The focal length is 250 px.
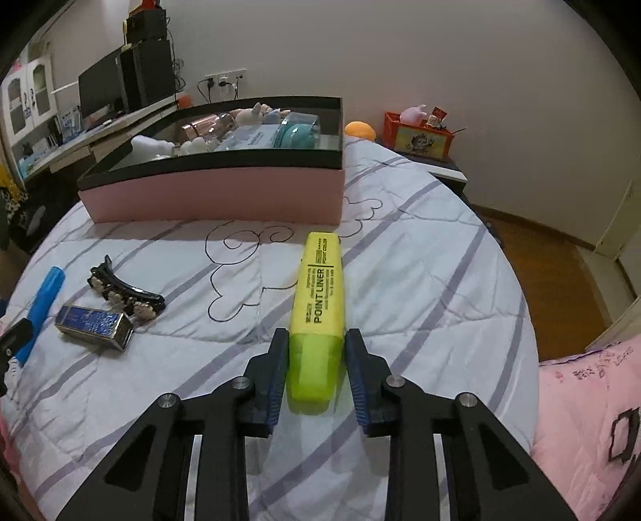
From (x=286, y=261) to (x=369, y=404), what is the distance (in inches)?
4.16

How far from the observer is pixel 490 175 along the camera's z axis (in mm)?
1203

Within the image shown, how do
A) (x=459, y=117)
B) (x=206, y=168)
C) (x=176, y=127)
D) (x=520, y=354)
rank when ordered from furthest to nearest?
(x=459, y=117)
(x=176, y=127)
(x=206, y=168)
(x=520, y=354)

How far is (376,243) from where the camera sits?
0.166m

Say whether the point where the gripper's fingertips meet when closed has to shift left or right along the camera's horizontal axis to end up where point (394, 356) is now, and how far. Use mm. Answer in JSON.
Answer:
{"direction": "right", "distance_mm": 38}

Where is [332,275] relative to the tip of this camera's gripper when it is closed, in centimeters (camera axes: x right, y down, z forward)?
(0.8, -3.6, 0.2)

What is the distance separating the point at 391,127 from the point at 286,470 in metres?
1.198

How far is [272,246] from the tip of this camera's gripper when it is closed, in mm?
73

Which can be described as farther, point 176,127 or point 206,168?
point 176,127

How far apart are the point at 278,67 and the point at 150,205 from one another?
3.969 feet

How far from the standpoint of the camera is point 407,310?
0.430ft

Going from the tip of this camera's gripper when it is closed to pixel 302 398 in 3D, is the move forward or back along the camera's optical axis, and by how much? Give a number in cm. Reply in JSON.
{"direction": "back", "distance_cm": 3.3}

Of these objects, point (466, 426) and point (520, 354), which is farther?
point (520, 354)

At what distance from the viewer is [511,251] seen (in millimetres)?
1204

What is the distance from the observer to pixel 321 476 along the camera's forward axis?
3.05 inches

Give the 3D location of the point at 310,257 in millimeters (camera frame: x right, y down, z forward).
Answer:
(-3, -10, 142)

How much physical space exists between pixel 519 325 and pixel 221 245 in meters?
0.215

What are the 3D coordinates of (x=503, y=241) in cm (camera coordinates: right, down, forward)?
(122.8, -21.7, 125.7)

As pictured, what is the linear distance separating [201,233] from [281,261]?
0.073m

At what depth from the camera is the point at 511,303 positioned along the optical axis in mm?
134

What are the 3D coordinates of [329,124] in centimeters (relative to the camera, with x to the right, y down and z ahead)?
(2.1, -21.3, 30.5)

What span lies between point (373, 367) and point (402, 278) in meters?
0.076

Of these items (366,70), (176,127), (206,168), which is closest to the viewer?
(206,168)

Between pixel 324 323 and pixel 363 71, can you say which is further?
pixel 363 71

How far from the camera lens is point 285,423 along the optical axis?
0.094 meters

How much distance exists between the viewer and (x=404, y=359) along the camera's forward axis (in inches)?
4.45

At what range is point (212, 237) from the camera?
17.0 cm
